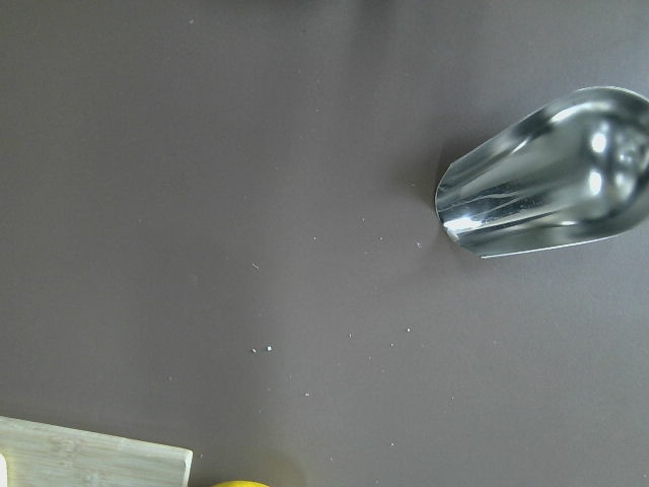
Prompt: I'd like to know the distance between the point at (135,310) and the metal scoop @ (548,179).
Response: Around 29.9 cm

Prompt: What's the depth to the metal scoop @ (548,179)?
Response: Around 31.3 cm

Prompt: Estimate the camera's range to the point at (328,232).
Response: Around 33.6 cm

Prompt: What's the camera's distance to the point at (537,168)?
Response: Around 31.2 cm

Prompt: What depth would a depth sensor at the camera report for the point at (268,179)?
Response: Around 33.2 cm

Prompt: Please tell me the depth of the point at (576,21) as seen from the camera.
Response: Around 33.2 cm

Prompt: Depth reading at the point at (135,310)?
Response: Around 33.5 cm

